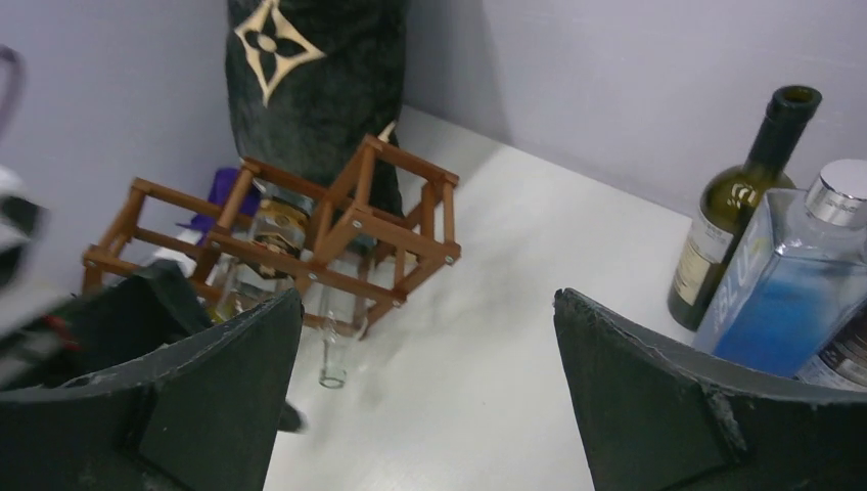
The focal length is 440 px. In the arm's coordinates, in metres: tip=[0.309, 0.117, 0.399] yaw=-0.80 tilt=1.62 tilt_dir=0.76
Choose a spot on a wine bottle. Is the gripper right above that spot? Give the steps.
Wine bottle: at (732, 193)
Going straight down, the gripper lands: below the image
Offset right in the image ≈ 0.236 m
Offset up in the image ≈ 0.206 m
Image right, in the arm's axes = (cos(yaw), sin(yaw)) = (cos(-0.80), sin(-0.80)) = (0.697, -0.717)
Image up, in the arm's axes = (-sin(yaw), cos(yaw)) = (0.717, 0.697)
Move = offset right × image right + offset up × image up = 0.236 × (0.697, -0.717) + 0.206 × (0.717, 0.697) = (0.312, -0.026) m
Goal = tip + move = (0.309, 0.117) + (0.312, -0.026) = (0.621, 0.091) m
Distance to move = √(0.312² + (-0.026)²) = 0.313 m
Lined up (within 0.02 m)? 0.313 ≥ 0.02, so no
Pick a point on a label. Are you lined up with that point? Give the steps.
Label: at (709, 239)
Going straight down, the gripper lands: below the image
Offset right in the image ≈ 0.223 m
Offset up in the image ≈ 0.193 m
Image right, in the arm's axes = (cos(yaw), sin(yaw)) = (cos(-0.80), sin(-0.80)) = (0.697, -0.717)
Image up, in the arm's axes = (-sin(yaw), cos(yaw)) = (0.717, 0.697)
Move = offset right × image right + offset up × image up = 0.223 × (0.697, -0.717) + 0.193 × (0.717, 0.697) = (0.294, -0.025) m
Goal = tip + move = (0.309, 0.117) + (0.294, -0.025) = (0.603, 0.092) m
Distance to move = √(0.294² + (-0.025)²) = 0.295 m
Lined up (within 0.02 m)? 0.295 ≥ 0.02, so no
